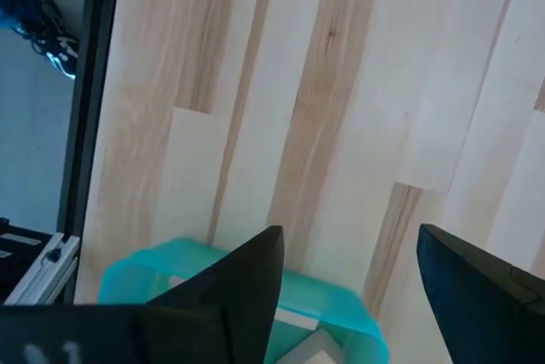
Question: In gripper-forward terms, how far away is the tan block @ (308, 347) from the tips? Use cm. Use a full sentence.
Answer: Moving straight along its axis, the tool tip reaches the level of the tan block @ (308, 347) after 10.3 cm.

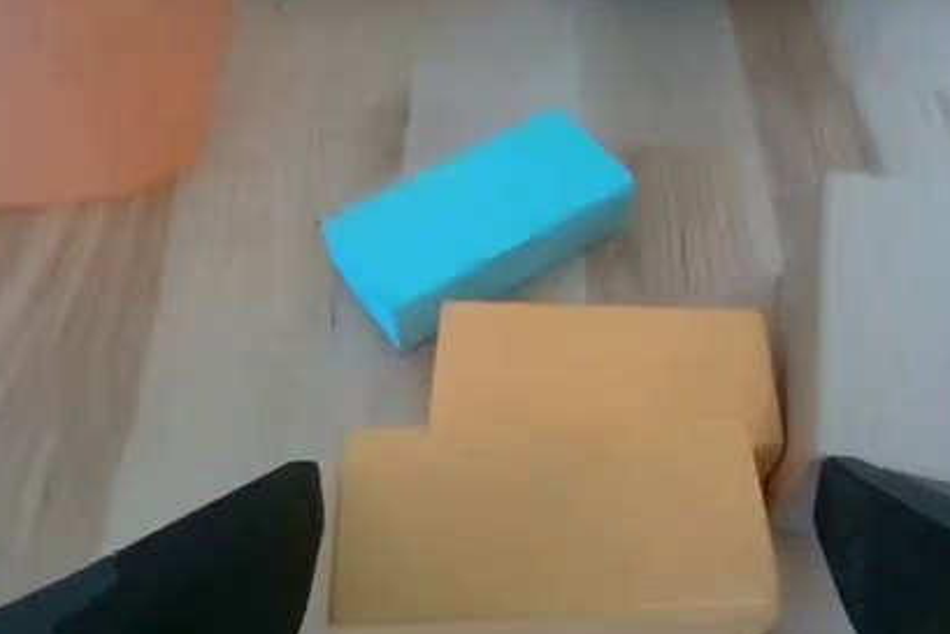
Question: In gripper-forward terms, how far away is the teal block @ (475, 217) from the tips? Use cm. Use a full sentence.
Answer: Moving straight along its axis, the tool tip reaches the level of the teal block @ (475, 217) after 6.3 cm.

